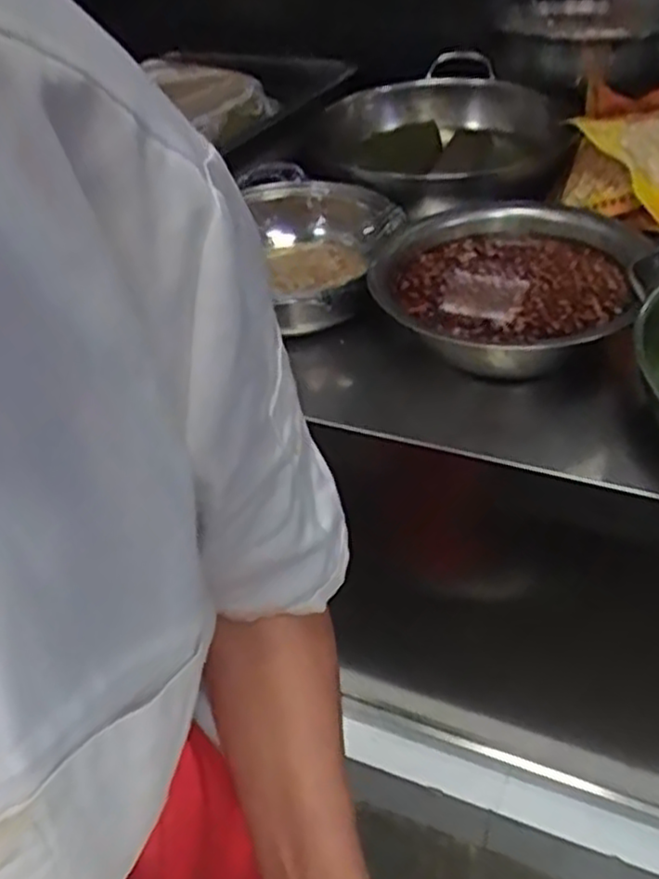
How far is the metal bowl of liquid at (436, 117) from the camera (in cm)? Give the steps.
Edge pixels: (308, 146), (575, 136)
True span: about 34.6 cm
Span in pixels = sqrt((575 - 308)^2 + (146 - 136)^2) = 267 px
Focal length: about 740 px
Distance = focal length * true span / span in pixels = 740 * 34.6 / 267 = 95.9 cm
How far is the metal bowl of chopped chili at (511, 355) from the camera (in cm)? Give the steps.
Edge pixels: (371, 262), (635, 314)
True span: about 28.0 cm
Span in pixels = sqrt((635 - 371)^2 + (314 - 262)^2) = 269 px
Distance = focal length * true span / span in pixels = 740 * 28.0 / 269 = 77.0 cm
